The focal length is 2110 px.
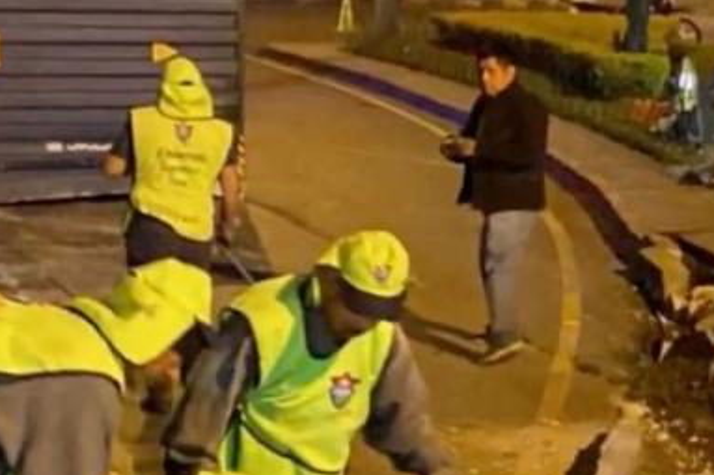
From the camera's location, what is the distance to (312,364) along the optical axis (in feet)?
16.4

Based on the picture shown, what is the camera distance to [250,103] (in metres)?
22.9

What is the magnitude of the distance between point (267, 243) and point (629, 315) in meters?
2.85

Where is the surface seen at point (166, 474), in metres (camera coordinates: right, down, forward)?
(-0.46, 0.58, 5.16)

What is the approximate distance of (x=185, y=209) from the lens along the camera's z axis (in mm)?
9034

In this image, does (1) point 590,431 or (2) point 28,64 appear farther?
(2) point 28,64

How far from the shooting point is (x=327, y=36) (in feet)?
103

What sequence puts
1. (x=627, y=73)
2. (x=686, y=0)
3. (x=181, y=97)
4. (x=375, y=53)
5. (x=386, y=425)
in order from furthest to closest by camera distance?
(x=686, y=0), (x=375, y=53), (x=627, y=73), (x=181, y=97), (x=386, y=425)

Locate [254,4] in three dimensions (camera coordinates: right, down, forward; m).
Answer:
(-1.80, -4.11, 37.02)

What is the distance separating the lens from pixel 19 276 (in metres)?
12.8

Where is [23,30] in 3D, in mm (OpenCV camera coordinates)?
(-2369, -1467, 14838)

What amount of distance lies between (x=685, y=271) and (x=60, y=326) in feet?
32.5

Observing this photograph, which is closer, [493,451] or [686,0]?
[493,451]

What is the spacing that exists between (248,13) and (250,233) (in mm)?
20635

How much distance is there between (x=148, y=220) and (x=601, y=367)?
127 inches

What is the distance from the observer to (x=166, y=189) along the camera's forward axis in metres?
8.99

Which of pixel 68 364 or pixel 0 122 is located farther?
pixel 0 122

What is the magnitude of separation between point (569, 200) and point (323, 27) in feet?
53.0

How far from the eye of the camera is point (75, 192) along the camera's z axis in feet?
50.1

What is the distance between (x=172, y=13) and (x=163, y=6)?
87 mm

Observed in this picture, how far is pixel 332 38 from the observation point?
30934 millimetres

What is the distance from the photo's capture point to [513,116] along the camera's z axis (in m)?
11.0

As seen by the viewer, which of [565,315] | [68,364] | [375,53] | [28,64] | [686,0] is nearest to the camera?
[68,364]
